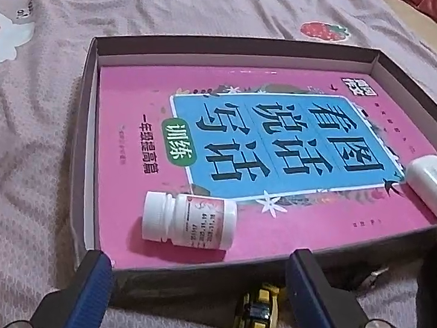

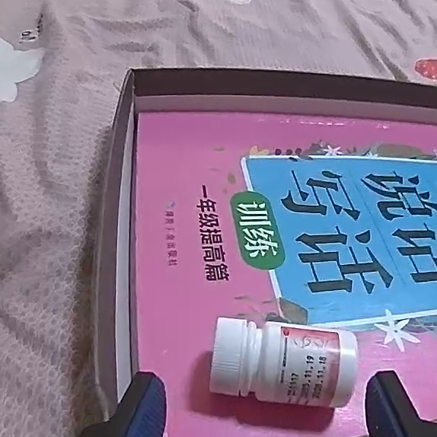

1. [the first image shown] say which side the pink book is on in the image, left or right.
Left
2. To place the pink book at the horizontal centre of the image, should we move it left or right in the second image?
Left
